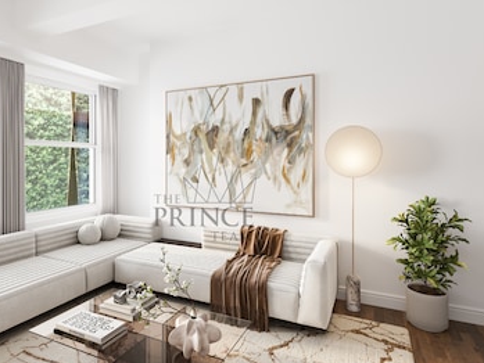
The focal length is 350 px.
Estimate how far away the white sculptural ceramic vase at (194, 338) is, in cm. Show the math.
Edge pixels: (168, 336), (221, 336)
Actual span ≈ 28.6 cm
Span in the image = 221 - 168 = 53 px
Distance from the camera = focal length × actual span / span in the image = 350 × 28.6 / 53 = 188.9 cm
